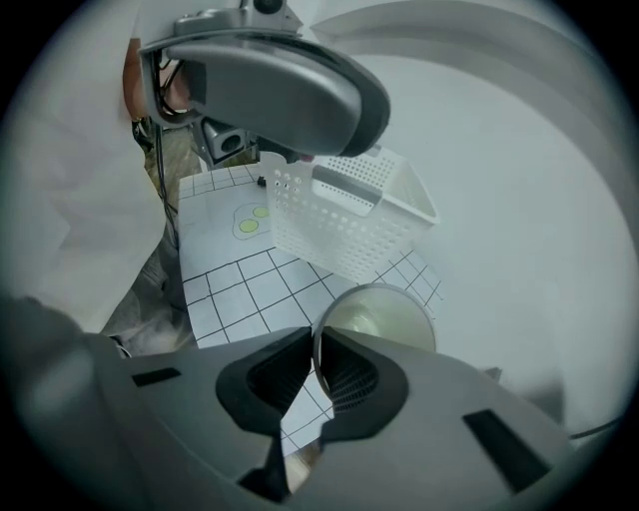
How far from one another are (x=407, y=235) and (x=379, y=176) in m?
0.34

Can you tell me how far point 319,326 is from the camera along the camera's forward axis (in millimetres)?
101

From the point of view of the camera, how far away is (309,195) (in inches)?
7.82

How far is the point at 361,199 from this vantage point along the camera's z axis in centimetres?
16.3

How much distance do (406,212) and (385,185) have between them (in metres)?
0.34

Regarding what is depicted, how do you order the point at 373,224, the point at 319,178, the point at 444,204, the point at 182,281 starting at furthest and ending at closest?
the point at 444,204 → the point at 182,281 → the point at 373,224 → the point at 319,178

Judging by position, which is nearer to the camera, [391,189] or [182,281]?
[182,281]

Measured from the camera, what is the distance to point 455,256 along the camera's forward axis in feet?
1.34

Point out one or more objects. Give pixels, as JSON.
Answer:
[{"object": "cup", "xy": [384, 321]}]

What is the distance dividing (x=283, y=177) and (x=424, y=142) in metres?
0.53

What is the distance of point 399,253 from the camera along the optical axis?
1.430 feet

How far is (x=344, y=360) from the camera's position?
7.7cm

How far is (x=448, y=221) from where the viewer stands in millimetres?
404

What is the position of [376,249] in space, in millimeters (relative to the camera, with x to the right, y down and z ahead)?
(93, -4, 231)

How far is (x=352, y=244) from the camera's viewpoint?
24.2 cm

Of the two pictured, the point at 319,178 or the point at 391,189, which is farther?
the point at 391,189

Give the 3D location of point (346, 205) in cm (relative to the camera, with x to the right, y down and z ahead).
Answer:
(3.7, -6.2, 19.1)

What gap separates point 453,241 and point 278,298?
1.855ft
